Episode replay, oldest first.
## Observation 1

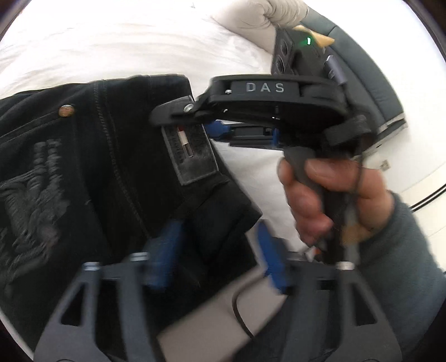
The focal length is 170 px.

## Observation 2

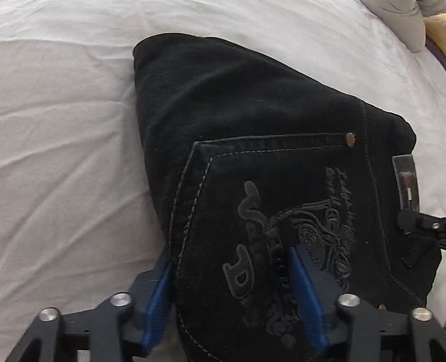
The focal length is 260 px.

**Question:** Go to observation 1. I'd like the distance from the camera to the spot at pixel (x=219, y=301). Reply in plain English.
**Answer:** The camera depth at the spot at pixel (x=219, y=301) is 220 mm.

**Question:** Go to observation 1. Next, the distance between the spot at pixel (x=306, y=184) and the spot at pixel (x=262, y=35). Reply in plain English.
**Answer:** The straight-line distance between the spot at pixel (x=306, y=184) and the spot at pixel (x=262, y=35) is 914 mm.

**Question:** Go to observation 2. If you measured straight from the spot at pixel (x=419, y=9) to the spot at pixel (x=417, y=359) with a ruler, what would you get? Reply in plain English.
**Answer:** As the crow flies, the spot at pixel (x=419, y=9) to the spot at pixel (x=417, y=359) is 1122 mm.

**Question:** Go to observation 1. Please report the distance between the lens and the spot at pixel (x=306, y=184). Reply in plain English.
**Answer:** Measured from the camera, the spot at pixel (x=306, y=184) is 117 mm away.

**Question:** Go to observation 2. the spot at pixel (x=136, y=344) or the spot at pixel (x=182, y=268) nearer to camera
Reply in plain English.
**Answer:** Comparing the spot at pixel (x=136, y=344) with the spot at pixel (x=182, y=268), the nearer to the camera is the spot at pixel (x=136, y=344).

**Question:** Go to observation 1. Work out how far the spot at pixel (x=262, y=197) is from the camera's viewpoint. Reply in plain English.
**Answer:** The depth of the spot at pixel (x=262, y=197) is 371 mm.

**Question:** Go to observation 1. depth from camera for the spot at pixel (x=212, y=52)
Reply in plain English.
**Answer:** The spot at pixel (x=212, y=52) is at a depth of 392 mm.

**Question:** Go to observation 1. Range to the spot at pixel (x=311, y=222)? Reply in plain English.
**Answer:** The distance between the camera and the spot at pixel (x=311, y=222) comes out to 115 mm.

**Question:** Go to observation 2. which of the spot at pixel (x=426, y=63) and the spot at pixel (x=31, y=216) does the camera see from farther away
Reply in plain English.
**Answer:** Of the spot at pixel (x=426, y=63) and the spot at pixel (x=31, y=216), the more remote from the camera is the spot at pixel (x=426, y=63).

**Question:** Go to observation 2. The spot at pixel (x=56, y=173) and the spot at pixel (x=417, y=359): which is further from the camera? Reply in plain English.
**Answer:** Between the spot at pixel (x=56, y=173) and the spot at pixel (x=417, y=359), the one lying at greater depth is the spot at pixel (x=56, y=173).

